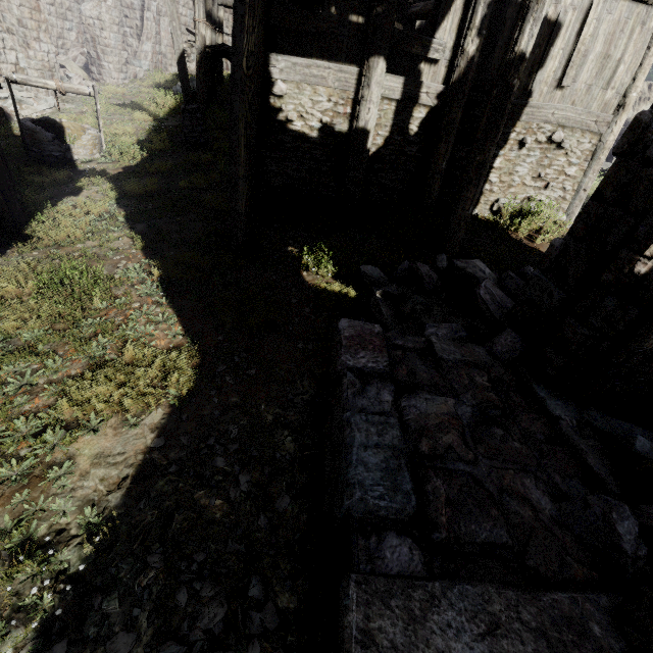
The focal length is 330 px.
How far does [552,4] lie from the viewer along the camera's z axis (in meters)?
7.03

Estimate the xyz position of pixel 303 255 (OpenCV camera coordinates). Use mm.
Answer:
(-458, -1416, 6520)

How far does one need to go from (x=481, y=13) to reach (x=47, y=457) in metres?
10.3

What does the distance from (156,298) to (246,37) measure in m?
4.17

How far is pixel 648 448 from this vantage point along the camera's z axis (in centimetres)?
282

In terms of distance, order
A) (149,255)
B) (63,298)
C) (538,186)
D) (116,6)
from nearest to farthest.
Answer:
1. (63,298)
2. (149,255)
3. (538,186)
4. (116,6)

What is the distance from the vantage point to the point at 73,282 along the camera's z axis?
206 inches

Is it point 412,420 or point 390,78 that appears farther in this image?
point 390,78

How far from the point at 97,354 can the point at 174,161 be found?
8.92 meters

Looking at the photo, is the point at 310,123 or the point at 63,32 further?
the point at 63,32

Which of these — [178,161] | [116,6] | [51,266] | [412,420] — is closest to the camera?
[412,420]

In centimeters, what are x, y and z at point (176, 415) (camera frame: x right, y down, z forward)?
(-177, 105, 385)

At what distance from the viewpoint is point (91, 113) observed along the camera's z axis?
13.6 metres

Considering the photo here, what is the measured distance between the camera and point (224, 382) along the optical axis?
4.20 metres

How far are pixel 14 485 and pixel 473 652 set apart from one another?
155 inches

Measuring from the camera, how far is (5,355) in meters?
4.22

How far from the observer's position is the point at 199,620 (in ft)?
8.27

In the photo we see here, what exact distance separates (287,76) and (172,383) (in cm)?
676

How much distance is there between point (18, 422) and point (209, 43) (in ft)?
60.7

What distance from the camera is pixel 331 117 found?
7.50m

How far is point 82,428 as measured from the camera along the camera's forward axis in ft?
11.7

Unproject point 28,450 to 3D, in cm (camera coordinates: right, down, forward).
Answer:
(-299, 124, 327)

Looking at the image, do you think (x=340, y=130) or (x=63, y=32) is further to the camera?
(x=63, y=32)
